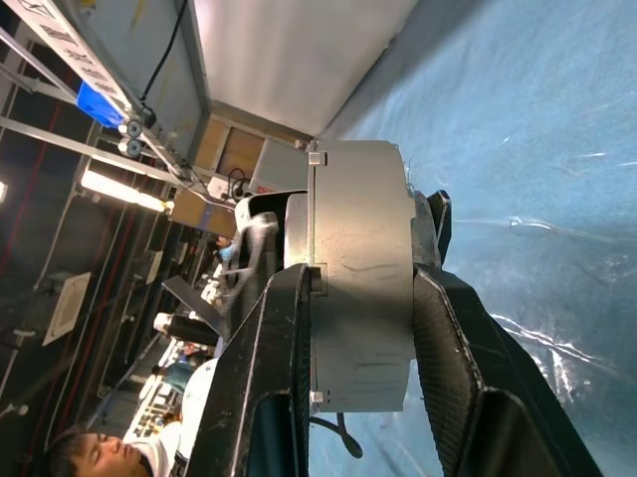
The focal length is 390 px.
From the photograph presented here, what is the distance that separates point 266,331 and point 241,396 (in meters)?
0.013

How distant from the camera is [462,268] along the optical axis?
0.287 m

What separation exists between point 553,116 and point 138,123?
0.685m

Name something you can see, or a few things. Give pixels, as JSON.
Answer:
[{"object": "person", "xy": [70, 461]}]

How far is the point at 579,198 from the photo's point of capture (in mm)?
206

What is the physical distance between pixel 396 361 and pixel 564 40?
0.880 feet

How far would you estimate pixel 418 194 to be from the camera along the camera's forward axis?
0.376 feet

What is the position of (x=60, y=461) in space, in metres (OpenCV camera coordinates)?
(-0.629, 0.547, 0.973)

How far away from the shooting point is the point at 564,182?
0.220 m

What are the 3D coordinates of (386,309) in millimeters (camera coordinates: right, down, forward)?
(17, 16, 94)

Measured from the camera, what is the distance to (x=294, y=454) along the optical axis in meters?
0.064

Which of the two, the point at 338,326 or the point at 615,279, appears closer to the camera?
the point at 338,326

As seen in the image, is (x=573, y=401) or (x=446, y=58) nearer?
(x=573, y=401)

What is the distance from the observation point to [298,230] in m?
0.109

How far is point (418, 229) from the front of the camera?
10.4 centimetres

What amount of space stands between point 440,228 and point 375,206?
5.3 centimetres

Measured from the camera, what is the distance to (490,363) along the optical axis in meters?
0.063
